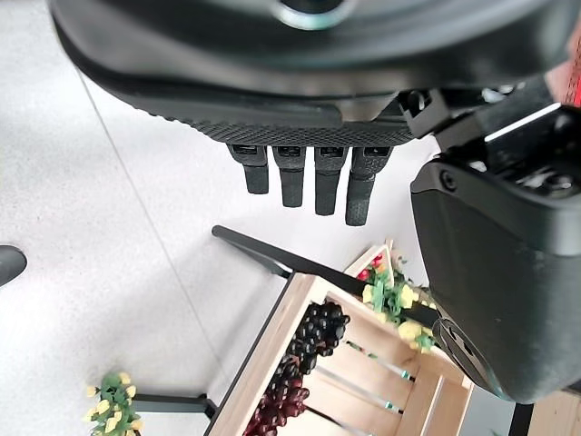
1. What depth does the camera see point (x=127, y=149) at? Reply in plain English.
Roughly 21.6 inches from the viewpoint.
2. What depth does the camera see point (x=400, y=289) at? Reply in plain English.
Roughly 16.3 inches from the viewpoint.
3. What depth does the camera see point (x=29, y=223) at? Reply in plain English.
Roughly 18.4 inches from the viewpoint.
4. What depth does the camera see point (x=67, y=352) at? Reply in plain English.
Roughly 21.2 inches from the viewpoint.
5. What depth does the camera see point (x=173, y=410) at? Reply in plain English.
Roughly 28.0 inches from the viewpoint.
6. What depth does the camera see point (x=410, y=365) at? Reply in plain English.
Roughly 23.2 inches from the viewpoint.
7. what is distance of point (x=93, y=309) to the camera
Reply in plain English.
22.0 inches.
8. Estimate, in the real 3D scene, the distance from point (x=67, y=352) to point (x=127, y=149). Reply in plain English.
It comes to 16.4 inches.
